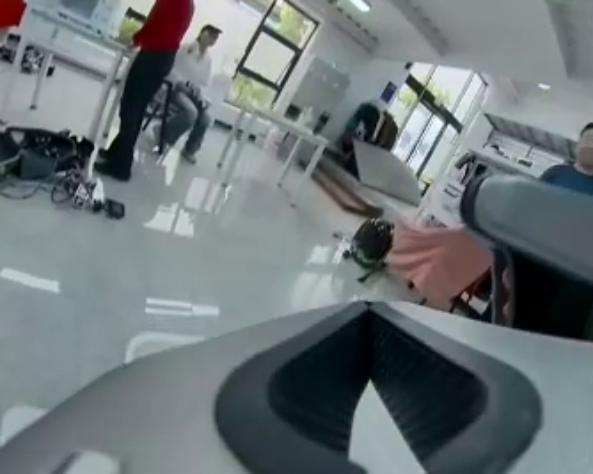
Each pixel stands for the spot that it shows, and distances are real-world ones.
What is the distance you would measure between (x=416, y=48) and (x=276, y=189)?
330.3cm

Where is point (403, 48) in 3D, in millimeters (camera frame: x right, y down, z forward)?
(1748, -3233, 3601)

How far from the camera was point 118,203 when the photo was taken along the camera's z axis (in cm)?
145.2

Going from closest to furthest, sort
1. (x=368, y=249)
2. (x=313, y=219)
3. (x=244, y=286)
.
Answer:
(x=244, y=286) < (x=368, y=249) < (x=313, y=219)

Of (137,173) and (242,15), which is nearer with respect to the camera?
(137,173)

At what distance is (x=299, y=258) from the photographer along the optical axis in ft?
6.59

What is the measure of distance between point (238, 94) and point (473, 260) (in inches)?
183.00

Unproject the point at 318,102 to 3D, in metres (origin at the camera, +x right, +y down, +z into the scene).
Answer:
(0.315, -2.351, 4.313)

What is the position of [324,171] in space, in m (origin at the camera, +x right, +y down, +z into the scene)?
(0.440, -1.091, 4.403)

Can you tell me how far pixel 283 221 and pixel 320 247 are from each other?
41.1 centimetres

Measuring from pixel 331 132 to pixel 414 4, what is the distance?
295.4cm

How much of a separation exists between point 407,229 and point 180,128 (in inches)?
81.35

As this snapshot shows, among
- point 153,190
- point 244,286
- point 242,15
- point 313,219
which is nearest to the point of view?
point 244,286

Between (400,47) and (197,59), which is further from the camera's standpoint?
(400,47)

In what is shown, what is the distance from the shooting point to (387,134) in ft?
16.42

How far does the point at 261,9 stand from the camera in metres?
3.62

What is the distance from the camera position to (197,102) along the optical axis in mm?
2240

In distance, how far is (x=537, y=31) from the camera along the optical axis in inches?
56.35

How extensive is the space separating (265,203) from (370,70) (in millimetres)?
4003

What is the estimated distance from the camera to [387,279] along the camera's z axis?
2255mm

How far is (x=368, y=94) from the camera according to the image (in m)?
4.84

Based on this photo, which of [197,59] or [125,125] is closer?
[125,125]

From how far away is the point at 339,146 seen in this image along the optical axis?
5201 millimetres
